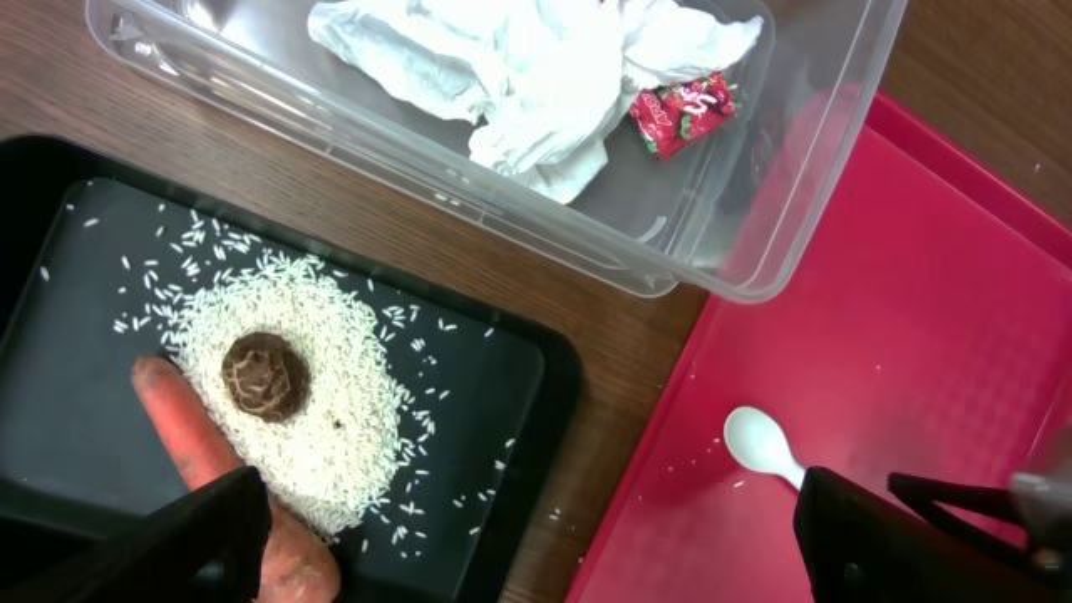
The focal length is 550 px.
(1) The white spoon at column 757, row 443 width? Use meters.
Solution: 0.033
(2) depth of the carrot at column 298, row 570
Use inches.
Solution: 9.9
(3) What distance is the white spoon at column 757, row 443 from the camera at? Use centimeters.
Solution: 33.2
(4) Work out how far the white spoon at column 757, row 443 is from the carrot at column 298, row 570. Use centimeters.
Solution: 26.2
